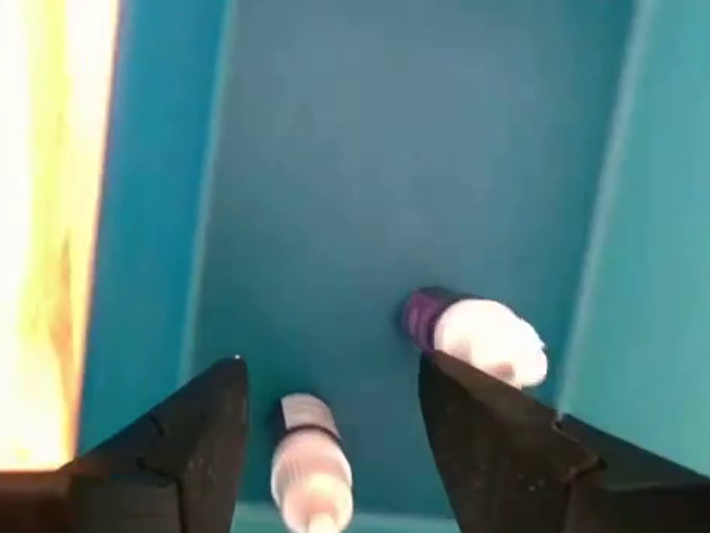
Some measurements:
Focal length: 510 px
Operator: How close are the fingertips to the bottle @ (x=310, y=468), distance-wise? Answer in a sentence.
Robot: The separation between the fingertips and the bottle @ (x=310, y=468) measures 22 millimeters.
